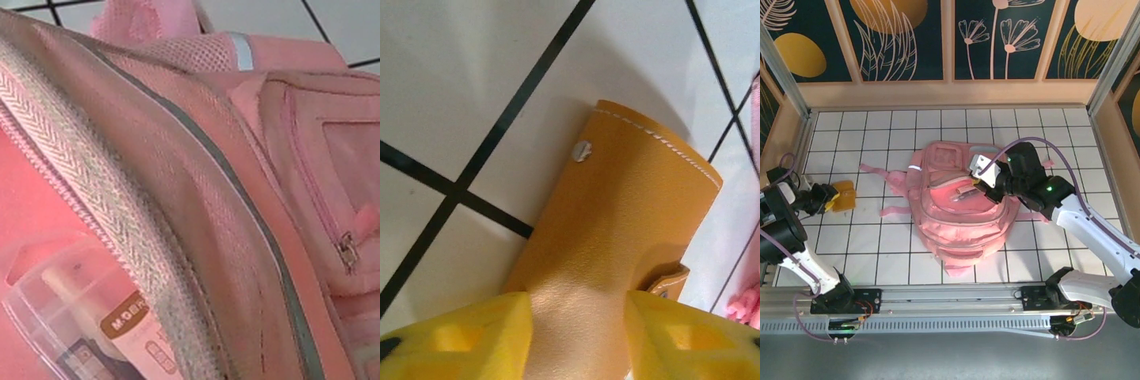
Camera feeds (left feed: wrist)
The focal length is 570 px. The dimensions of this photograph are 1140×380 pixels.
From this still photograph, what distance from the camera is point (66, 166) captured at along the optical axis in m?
0.084

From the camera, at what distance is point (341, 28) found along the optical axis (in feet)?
1.537

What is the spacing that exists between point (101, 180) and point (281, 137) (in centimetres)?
23.9

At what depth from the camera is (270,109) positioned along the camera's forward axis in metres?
0.315

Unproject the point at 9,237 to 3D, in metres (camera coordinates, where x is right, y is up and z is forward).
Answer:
(-0.067, -0.018, 0.216)

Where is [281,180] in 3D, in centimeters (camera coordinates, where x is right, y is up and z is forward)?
(4.8, 0.5, 29.5)

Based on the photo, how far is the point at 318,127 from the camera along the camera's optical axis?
328 millimetres

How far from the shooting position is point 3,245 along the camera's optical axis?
0.215 m

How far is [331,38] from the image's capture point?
46.0 centimetres

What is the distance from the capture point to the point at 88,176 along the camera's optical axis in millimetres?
83

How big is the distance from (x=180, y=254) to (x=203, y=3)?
39.6cm

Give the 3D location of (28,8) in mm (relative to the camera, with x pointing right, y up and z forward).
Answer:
(-111, 125, 403)

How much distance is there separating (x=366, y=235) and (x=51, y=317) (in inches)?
6.99

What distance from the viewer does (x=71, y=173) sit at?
0.275 ft

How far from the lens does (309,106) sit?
1.090 ft
